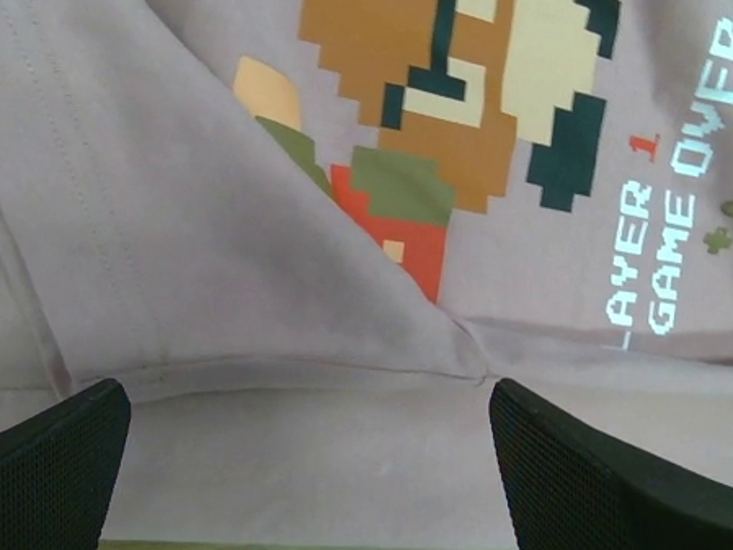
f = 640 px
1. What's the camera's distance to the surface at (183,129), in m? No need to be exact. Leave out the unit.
0.18
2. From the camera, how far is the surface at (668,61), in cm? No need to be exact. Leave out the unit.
24
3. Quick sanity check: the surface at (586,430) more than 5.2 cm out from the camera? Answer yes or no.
Yes
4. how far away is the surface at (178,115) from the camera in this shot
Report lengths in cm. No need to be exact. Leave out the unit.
18
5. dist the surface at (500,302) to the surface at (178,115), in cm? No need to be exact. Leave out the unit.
12
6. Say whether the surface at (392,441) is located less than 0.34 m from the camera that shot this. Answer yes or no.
Yes
